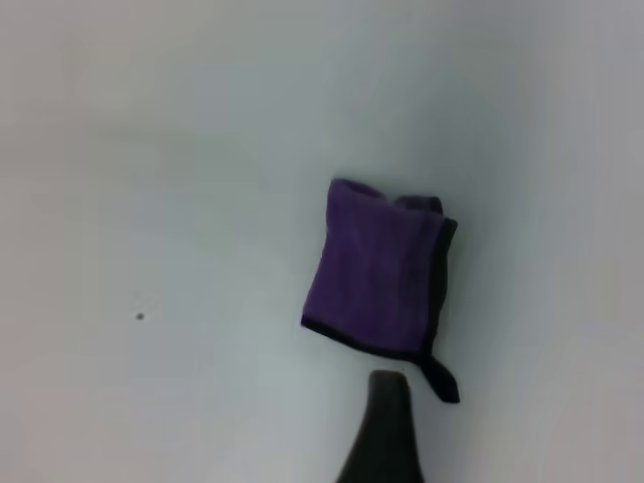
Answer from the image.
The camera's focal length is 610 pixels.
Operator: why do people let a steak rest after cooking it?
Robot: resting helps the meat hold on to its juices when you cut it.
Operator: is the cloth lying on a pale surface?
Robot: yes, it is
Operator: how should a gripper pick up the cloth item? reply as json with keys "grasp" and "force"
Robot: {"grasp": "pinch a fold or raised edge of the fabric", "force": "gentle but firm, since it's soft"}
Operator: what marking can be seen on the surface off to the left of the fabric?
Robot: a small dark speck
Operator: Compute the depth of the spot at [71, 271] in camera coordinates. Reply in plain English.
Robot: Depth: 45.7 centimetres.
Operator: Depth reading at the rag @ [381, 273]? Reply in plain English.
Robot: I'd estimate 43.8 centimetres.
